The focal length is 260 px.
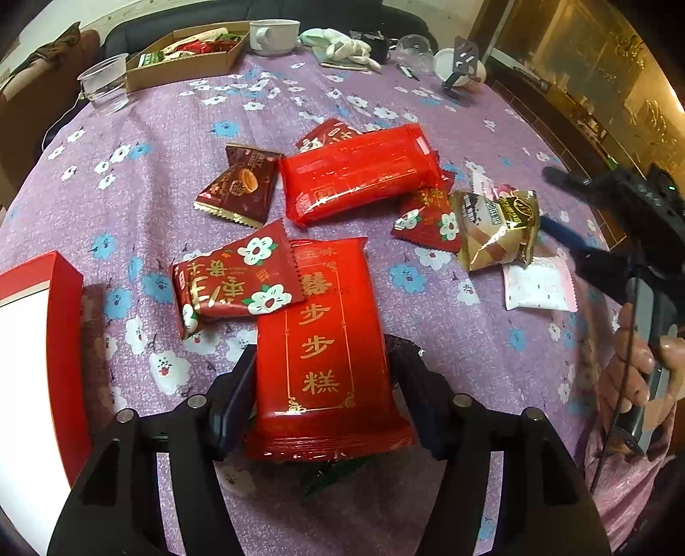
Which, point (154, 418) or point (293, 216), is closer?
point (154, 418)

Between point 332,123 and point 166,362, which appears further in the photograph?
point 332,123

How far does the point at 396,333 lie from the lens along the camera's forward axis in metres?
0.141

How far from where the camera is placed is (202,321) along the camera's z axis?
119 mm

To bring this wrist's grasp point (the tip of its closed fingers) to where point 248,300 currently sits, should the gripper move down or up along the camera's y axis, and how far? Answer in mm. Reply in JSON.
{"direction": "up", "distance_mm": 26}

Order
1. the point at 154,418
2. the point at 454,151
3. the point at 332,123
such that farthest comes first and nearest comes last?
the point at 454,151
the point at 332,123
the point at 154,418

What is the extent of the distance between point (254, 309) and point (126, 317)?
0.081 m

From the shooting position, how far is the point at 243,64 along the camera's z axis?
10.79 inches

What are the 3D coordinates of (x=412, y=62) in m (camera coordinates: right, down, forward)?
(0.174, -0.455, 0.387)

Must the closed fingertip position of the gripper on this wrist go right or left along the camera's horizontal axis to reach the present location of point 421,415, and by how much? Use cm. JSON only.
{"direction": "right", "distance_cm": 3.0}

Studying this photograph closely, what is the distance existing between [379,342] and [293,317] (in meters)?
0.037

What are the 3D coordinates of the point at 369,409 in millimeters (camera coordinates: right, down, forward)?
(14, 47, 87)

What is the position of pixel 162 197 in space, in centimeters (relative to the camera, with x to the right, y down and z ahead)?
(-11.5, -5.8, 15.0)

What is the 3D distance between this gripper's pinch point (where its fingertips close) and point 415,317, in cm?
5.4

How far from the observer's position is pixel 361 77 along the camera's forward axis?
301 mm

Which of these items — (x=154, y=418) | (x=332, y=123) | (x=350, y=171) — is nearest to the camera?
(x=154, y=418)

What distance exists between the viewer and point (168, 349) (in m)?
0.107

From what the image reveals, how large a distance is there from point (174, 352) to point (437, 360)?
139 mm

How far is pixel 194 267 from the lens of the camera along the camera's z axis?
119mm

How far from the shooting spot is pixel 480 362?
139 millimetres

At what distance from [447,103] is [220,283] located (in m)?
0.429

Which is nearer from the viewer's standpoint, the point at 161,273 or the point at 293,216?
the point at 161,273

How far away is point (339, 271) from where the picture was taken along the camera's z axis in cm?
12.2

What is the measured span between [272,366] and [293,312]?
2.5 cm

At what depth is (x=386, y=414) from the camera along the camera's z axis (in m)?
0.086

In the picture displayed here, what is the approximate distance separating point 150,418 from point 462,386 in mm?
154

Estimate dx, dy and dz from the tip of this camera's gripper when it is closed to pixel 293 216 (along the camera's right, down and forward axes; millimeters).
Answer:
(-22, -74, 25)
